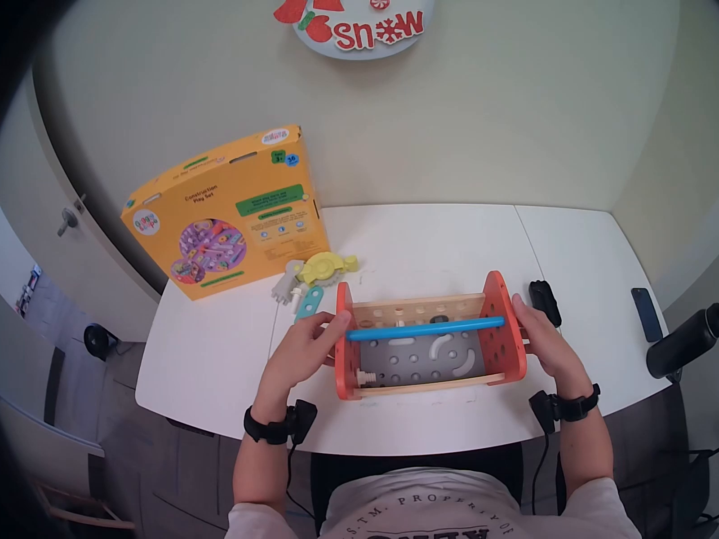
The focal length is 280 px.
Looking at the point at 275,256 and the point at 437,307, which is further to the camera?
the point at 275,256

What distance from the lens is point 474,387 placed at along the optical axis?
425 millimetres

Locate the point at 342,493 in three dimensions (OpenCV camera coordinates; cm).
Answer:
(-5.3, 45.2, 42.7)

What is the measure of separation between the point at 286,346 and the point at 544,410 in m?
0.383

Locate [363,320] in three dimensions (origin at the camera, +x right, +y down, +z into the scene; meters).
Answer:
(0.006, 0.089, 0.480)

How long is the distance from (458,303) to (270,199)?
1.272 feet

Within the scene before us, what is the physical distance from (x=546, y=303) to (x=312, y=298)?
1.669 ft

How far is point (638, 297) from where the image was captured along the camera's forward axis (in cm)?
46.2

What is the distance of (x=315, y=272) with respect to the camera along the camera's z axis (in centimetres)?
58.9

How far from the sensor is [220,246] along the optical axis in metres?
0.537

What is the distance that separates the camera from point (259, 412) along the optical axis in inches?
12.19

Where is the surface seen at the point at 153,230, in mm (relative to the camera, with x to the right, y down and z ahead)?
(-425, -81, 446)

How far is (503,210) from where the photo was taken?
68.0cm

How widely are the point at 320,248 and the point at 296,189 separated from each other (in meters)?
0.160

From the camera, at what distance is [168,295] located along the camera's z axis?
64.4 centimetres

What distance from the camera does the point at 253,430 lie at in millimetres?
305

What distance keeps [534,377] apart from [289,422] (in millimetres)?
429

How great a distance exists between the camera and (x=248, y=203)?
48.6cm

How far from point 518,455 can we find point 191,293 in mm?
913
